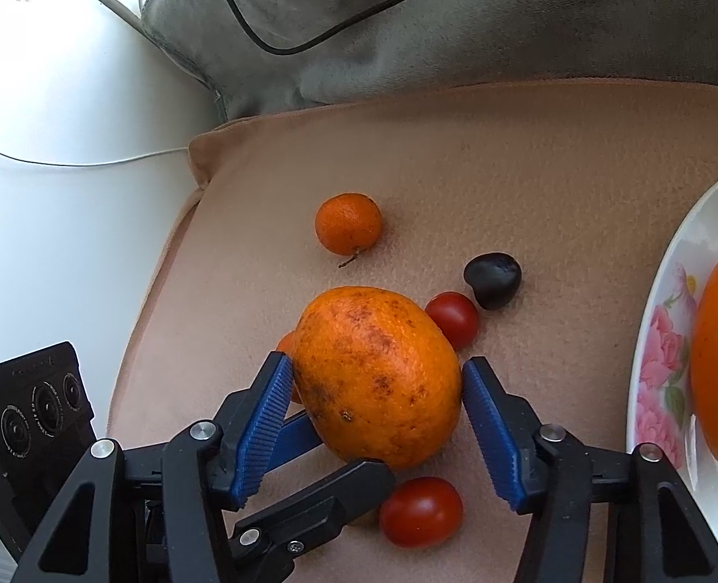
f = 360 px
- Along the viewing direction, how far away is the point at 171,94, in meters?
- The point at 171,94 sits about 0.318 meters away.
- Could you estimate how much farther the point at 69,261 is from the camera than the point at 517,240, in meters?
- Close to 0.128 meters.
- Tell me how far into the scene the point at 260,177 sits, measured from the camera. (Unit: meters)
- It's roughly 0.312 meters from the lens.
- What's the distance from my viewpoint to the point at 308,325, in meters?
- The camera is 0.121 meters from the point at 308,325.
